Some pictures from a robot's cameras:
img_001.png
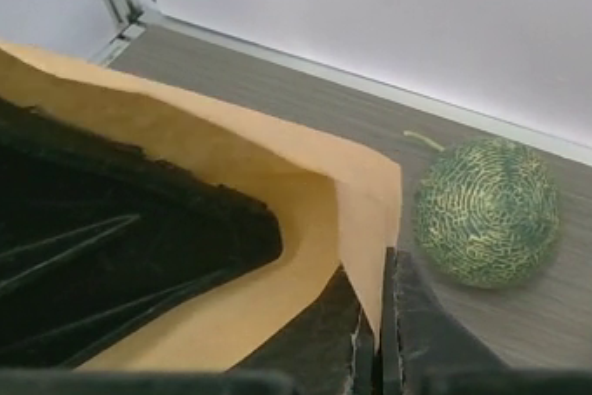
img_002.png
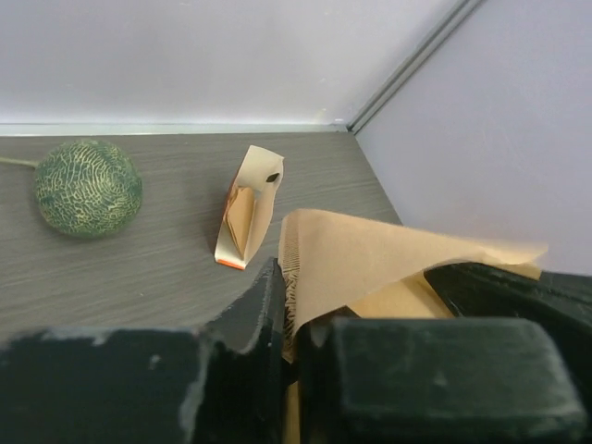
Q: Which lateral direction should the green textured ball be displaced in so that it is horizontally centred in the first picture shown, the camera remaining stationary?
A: Left
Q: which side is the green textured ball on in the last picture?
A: Left
